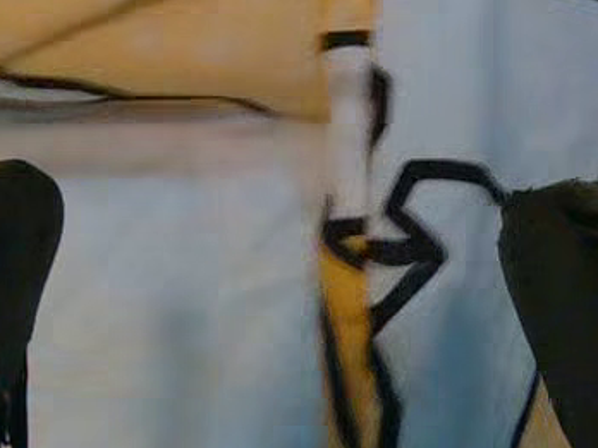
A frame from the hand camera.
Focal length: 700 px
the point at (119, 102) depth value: 24.3 centimeters
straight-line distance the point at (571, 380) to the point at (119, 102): 19.2 centimeters
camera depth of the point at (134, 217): 22.8 centimeters
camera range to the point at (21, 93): 22.6 centimeters
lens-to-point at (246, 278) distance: 21.7 centimeters
